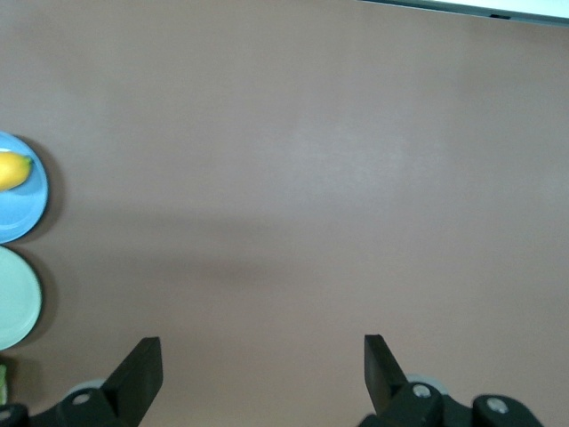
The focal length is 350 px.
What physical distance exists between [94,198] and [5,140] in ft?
0.571

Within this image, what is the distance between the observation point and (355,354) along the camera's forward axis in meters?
0.655

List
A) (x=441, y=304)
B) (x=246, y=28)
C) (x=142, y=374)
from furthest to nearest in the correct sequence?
(x=441, y=304)
(x=246, y=28)
(x=142, y=374)

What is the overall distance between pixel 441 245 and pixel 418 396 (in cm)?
58.8

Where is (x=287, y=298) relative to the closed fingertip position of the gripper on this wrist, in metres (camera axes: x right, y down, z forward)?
(0.012, 0.096, 0.480)

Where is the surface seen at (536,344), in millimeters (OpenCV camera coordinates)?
(478, 249, 653)

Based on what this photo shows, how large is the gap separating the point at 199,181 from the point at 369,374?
21.02 inches

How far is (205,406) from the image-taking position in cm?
66.4

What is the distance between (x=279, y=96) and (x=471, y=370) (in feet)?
2.071

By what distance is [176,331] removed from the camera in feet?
2.131

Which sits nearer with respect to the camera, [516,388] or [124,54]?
[124,54]

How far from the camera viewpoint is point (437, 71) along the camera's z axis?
0.605 meters

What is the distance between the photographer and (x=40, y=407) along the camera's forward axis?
2.174 ft

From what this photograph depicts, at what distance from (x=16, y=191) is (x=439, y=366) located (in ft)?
2.784

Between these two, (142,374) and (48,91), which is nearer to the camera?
(142,374)

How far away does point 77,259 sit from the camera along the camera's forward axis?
63.6 cm

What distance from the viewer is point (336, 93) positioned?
60.8 centimetres

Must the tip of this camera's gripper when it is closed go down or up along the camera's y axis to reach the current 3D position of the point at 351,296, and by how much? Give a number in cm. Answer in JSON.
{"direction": "down", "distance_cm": 9.3}

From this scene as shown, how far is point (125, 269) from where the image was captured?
638 millimetres

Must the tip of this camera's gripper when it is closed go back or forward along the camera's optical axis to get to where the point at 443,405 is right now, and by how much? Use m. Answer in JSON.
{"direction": "back", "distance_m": 0.065}

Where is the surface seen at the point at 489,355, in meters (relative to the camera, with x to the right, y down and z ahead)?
(0.389, 0.270, 0.654)

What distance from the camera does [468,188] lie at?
0.624 meters

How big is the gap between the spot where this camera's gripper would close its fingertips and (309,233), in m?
0.472

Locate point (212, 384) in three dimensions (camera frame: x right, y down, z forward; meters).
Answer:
(-0.142, 0.328, 0.660)

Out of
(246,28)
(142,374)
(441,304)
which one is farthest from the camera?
(441,304)

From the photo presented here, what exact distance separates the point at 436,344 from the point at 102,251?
654 millimetres
